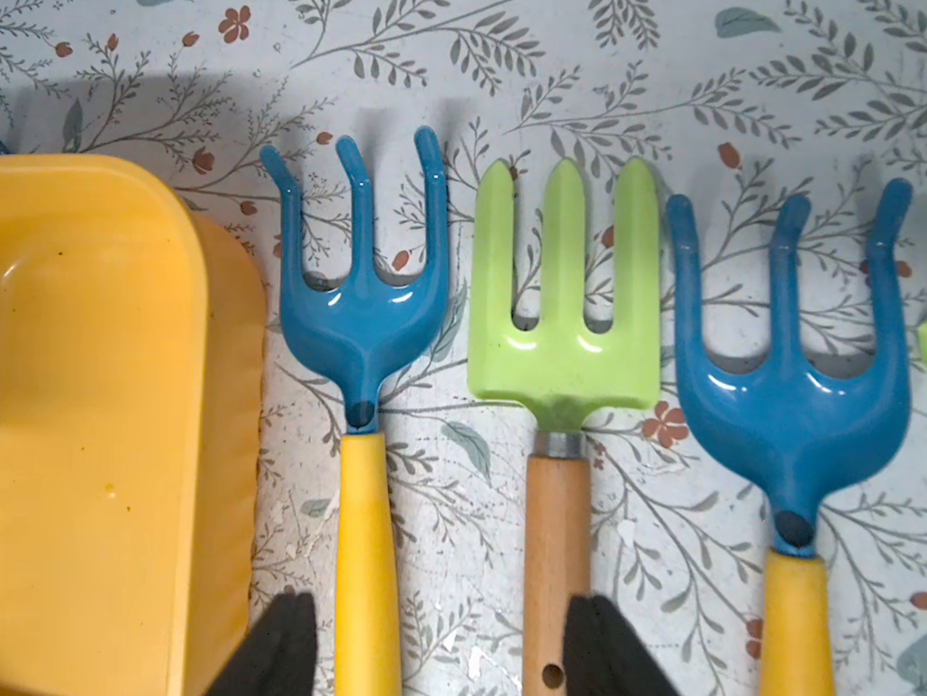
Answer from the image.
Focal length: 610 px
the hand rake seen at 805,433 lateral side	right
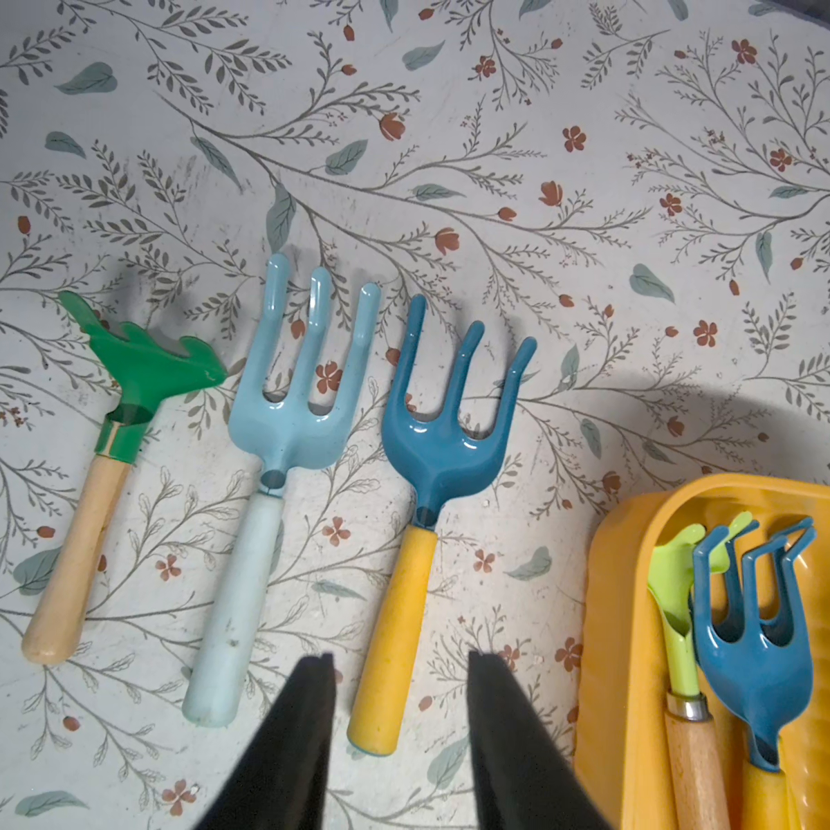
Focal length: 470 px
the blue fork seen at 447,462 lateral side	right
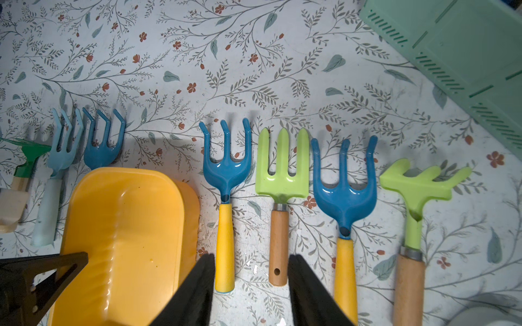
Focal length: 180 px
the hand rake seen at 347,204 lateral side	right
